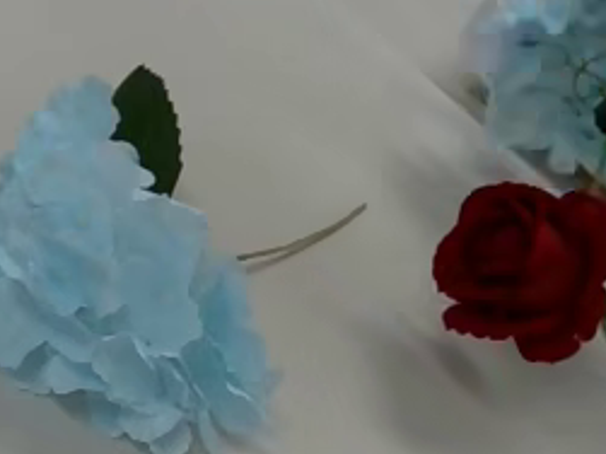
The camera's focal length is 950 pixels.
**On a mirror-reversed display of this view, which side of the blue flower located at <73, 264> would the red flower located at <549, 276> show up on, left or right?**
left

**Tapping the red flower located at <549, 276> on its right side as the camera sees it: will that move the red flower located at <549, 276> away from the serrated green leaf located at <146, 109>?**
no

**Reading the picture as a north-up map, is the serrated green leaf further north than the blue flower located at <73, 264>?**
yes

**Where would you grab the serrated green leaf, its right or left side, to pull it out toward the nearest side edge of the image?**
left

